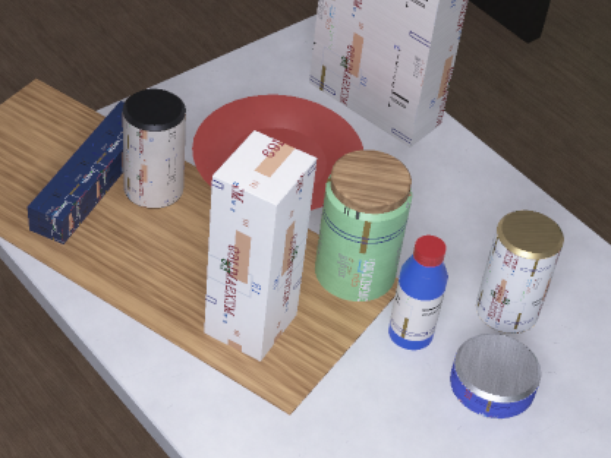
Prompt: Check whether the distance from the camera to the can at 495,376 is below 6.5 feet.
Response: Yep.

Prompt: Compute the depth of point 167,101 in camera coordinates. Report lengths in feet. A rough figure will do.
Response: 5

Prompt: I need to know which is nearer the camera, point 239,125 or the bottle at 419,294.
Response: bottle at 419,294

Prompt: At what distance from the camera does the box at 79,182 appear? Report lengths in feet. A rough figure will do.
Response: 5

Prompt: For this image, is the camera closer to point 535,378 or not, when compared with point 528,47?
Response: Yep.

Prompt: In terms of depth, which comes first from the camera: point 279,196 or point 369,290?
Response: point 279,196

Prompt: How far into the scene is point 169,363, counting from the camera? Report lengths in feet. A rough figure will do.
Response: 4

